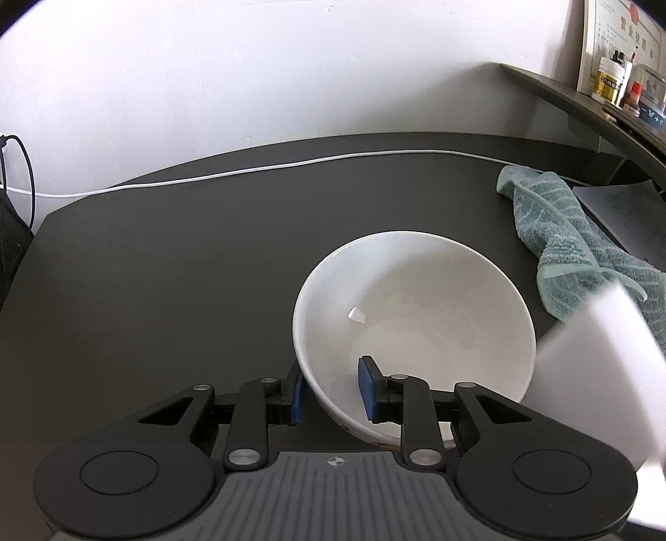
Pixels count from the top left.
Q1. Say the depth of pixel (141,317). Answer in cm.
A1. 25.5

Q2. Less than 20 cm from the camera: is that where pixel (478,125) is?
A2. No

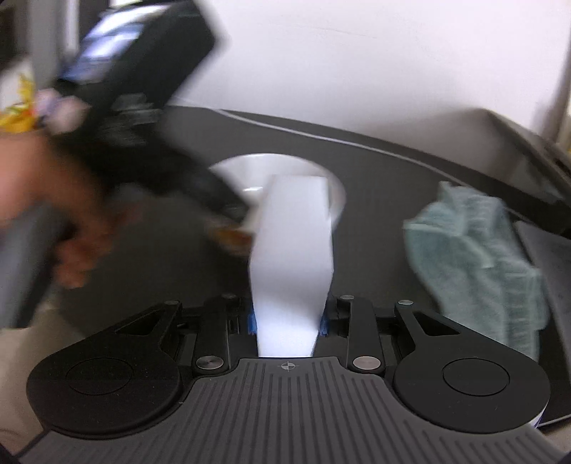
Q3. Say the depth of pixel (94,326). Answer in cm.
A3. 17.9

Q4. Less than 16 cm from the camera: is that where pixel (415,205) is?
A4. No

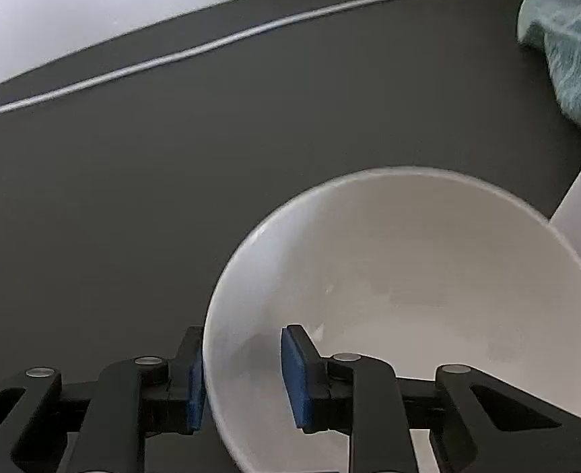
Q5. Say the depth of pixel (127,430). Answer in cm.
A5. 7.5

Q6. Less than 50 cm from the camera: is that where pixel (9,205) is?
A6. Yes

